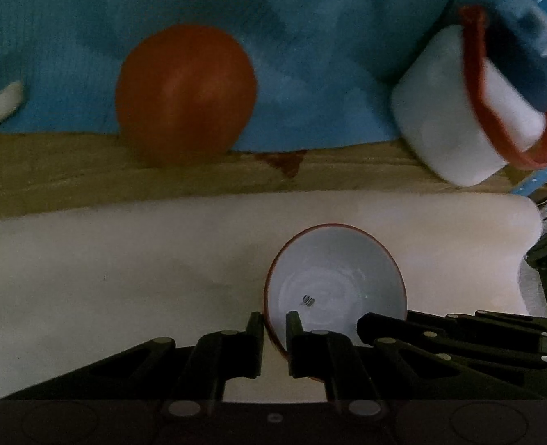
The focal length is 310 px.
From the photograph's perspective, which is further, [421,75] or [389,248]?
[389,248]

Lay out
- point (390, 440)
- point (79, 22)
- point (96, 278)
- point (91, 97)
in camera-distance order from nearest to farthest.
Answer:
point (390, 440)
point (79, 22)
point (91, 97)
point (96, 278)

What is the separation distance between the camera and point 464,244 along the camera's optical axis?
0.859ft

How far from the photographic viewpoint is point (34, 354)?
136mm

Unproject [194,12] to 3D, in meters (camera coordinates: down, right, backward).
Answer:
(-0.107, -0.039, -0.127)

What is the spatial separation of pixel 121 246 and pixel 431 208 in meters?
0.24

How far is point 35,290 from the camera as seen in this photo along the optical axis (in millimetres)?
153

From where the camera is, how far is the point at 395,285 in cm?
17.4

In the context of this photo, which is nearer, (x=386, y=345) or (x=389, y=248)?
(x=386, y=345)

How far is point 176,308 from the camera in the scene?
0.586 ft

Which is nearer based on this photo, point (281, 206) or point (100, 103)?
point (100, 103)

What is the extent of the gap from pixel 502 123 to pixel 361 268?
125 mm

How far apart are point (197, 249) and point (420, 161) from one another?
17.6 cm

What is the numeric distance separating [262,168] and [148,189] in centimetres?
6.3

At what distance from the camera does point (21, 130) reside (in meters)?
0.14

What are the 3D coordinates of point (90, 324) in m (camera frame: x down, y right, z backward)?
(0.060, -0.113, -0.157)

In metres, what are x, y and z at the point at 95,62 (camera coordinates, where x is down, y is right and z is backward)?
(-0.097, -0.104, -0.143)

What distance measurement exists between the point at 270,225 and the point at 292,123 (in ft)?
0.25

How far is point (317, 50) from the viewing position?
174mm

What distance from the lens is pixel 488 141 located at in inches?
6.15

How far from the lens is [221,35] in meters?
0.12

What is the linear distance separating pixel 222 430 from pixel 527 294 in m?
2.14

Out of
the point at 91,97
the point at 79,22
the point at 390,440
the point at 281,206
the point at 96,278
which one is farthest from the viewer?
the point at 281,206
